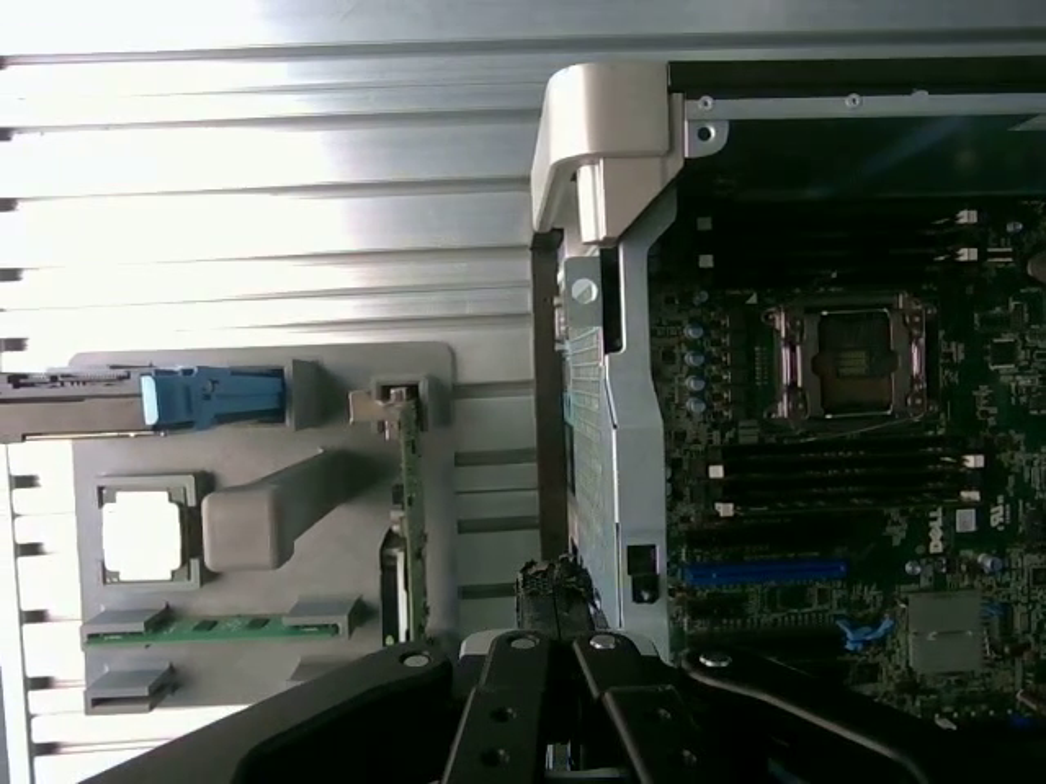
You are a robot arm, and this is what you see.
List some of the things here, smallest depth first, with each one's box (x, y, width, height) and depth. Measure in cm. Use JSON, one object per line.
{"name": "green expansion card", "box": [397, 400, 31, 240], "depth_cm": 30.7}
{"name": "green expansion card", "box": [85, 616, 253, 31], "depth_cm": 35.6}
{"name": "green motherboard", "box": [650, 196, 396, 531], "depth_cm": 36.4}
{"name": "gray component tray", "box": [72, 343, 386, 364], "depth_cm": 37.4}

